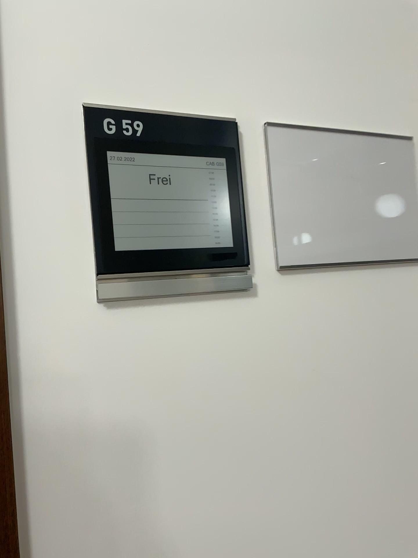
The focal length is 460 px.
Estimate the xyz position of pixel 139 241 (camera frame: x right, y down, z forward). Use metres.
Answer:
(-0.09, -0.04, 0.58)

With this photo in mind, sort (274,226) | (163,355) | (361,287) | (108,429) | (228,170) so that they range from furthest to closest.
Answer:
(361,287), (274,226), (228,170), (163,355), (108,429)

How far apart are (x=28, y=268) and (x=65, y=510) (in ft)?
0.89

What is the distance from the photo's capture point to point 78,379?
54 centimetres

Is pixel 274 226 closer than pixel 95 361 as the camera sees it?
No

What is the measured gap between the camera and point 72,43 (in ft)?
1.87

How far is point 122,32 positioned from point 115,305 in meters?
0.35

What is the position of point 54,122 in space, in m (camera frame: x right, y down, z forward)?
(-0.18, -0.18, 0.55)

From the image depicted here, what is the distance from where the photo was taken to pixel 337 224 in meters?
0.72

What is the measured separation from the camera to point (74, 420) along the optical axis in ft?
1.74

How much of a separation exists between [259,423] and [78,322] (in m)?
0.28

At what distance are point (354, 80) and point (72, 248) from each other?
55 cm

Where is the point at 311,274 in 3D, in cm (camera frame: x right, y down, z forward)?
(15, 0, 69)

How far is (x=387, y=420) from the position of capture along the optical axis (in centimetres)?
74

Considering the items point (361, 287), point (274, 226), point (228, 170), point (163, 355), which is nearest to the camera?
point (163, 355)

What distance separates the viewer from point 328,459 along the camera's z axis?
68cm

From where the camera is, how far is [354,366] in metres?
0.72

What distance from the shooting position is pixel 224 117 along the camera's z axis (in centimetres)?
65

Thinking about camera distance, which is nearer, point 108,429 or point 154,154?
point 108,429

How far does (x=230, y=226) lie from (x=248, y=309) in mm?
116

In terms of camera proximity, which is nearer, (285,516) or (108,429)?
(108,429)

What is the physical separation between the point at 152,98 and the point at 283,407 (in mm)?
456

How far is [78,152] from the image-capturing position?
0.56m
